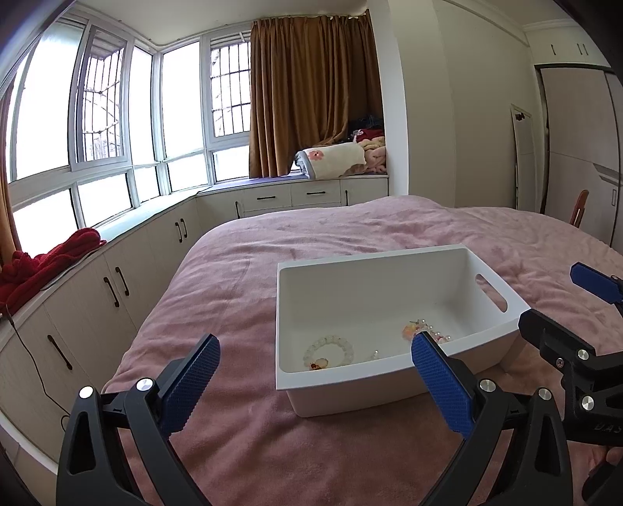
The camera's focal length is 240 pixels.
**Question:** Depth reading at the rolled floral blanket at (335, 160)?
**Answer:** about 1533 millimeters

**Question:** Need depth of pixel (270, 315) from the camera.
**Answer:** about 368 millimeters

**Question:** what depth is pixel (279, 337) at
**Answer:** about 208 millimeters

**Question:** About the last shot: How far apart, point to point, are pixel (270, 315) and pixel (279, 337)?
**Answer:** about 165 millimeters

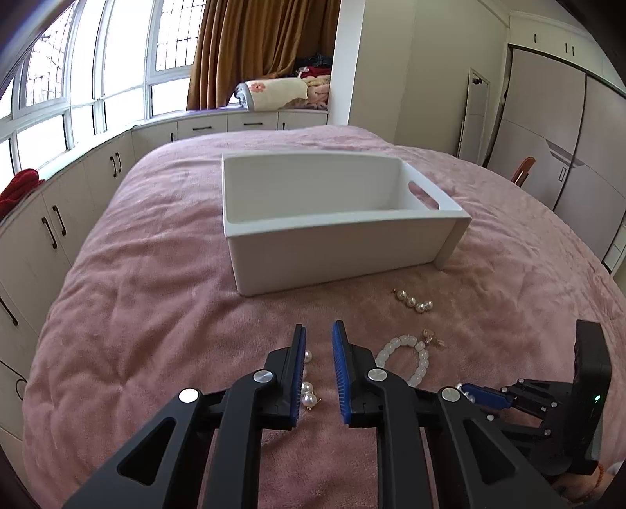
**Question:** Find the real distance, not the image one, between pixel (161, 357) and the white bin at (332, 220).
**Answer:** about 199 millimeters

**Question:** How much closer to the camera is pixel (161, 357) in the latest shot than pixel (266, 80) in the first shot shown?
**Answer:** 1414 millimeters

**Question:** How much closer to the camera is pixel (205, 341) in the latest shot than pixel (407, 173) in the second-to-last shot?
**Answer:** 1142 millimeters

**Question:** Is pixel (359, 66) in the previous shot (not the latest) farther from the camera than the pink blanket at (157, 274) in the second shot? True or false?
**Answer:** true

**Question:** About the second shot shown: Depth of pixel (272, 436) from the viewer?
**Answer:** about 149 millimeters

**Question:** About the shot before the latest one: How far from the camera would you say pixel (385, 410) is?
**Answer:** about 220 millimeters

